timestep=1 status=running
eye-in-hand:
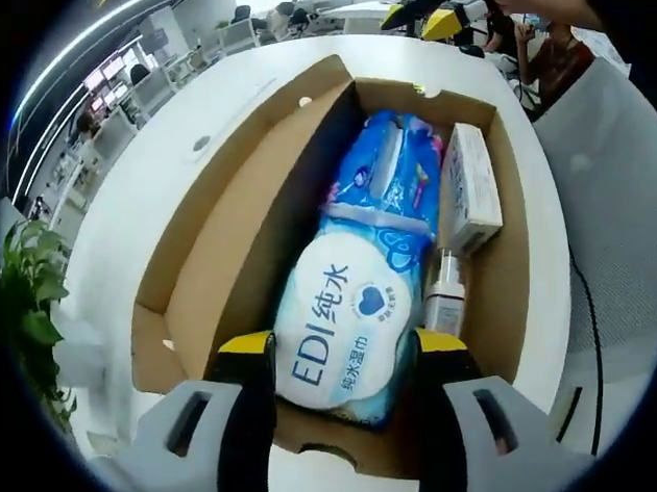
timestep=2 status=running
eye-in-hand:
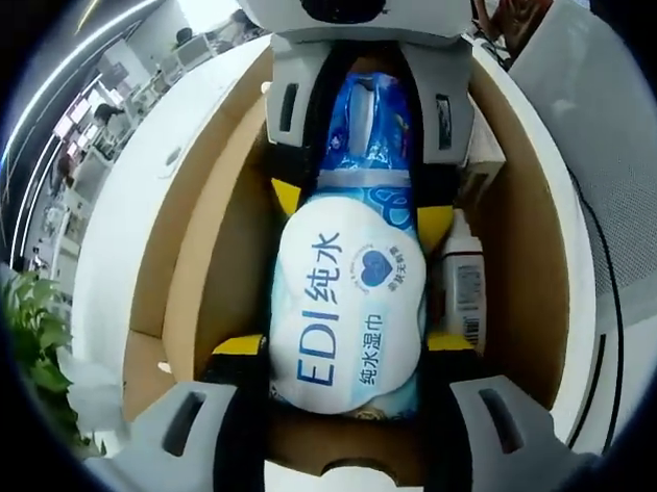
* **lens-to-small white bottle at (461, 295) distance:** 11.2 cm
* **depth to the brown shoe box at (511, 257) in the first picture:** 10.5 cm
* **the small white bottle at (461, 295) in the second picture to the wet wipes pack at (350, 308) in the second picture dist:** 7.0 cm
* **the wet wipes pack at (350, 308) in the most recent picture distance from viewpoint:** 9.7 cm
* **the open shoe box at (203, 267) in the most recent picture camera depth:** 9.3 cm
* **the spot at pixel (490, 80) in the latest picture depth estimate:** 9.3 cm
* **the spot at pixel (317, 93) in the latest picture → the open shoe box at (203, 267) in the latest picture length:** 10.0 cm
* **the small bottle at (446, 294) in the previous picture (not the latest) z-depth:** 14.4 cm
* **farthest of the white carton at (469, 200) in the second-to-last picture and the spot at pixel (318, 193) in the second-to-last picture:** The spot at pixel (318, 193) in the second-to-last picture
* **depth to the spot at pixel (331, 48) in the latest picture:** 6.9 cm
